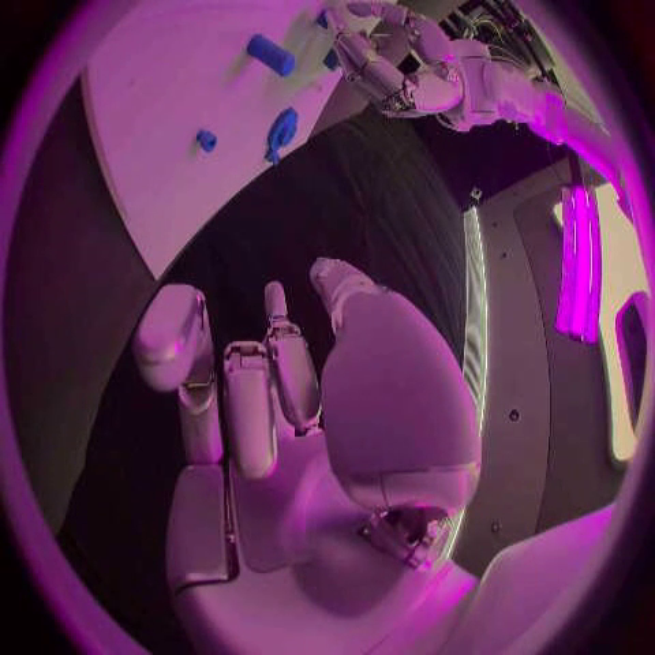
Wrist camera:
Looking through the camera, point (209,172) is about 15.9 centimetres away.
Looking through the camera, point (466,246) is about 211.5 centimetres away.
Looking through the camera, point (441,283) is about 139.8 centimetres away.
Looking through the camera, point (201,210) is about 19.3 centimetres away.
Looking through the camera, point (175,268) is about 20.4 centimetres away.
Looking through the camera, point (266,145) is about 22.5 centimetres away.
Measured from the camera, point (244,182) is 25.1 centimetres away.
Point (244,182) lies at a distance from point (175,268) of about 15.5 centimetres.
